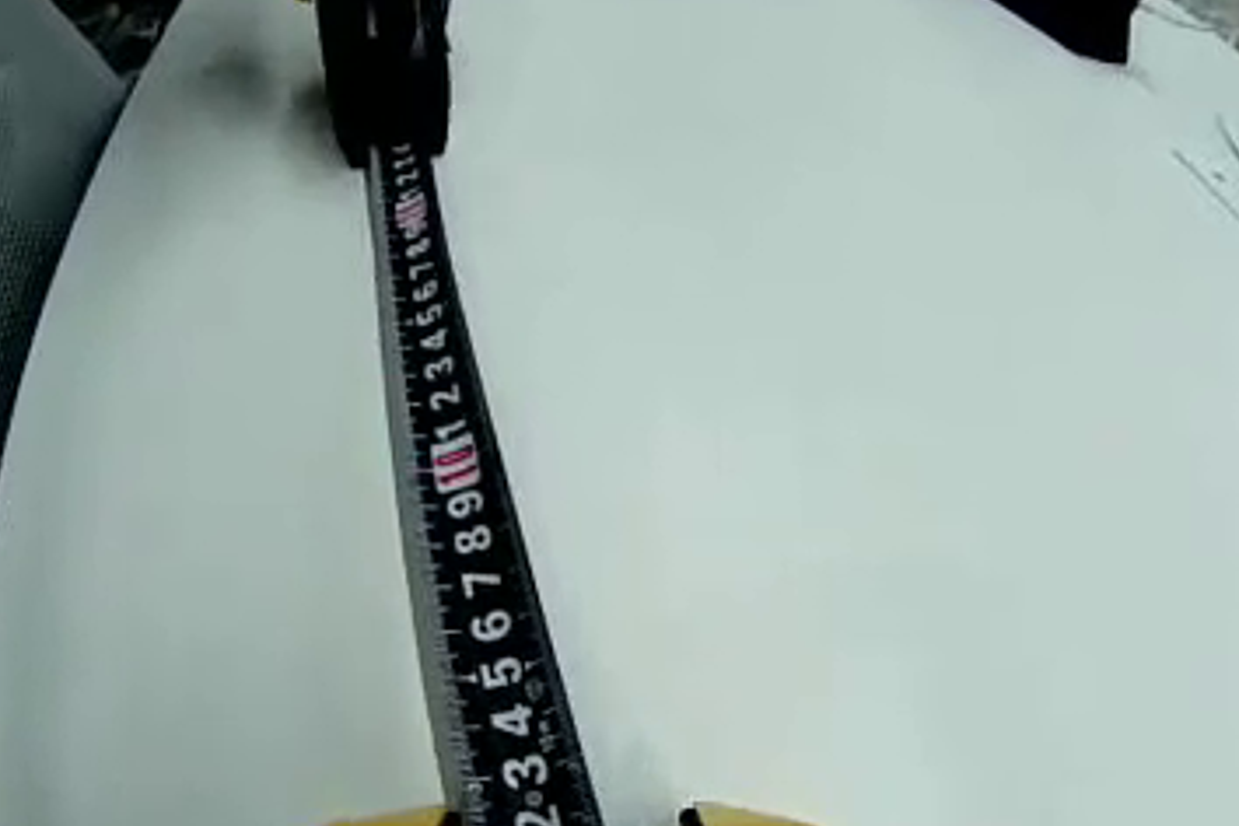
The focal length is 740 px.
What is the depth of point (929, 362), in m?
0.19
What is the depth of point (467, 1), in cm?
34.3
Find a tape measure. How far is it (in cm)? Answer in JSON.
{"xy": [512, 761], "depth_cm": 12.7}
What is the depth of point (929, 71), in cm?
30.7
